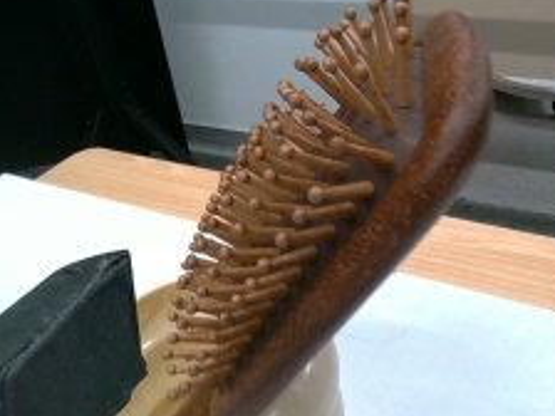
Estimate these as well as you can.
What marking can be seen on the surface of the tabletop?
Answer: Light wood grain
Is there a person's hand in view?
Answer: No
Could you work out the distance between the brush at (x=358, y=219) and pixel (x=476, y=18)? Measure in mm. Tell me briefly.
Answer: That's roughly 1287 millimetres.
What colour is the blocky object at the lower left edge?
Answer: Black
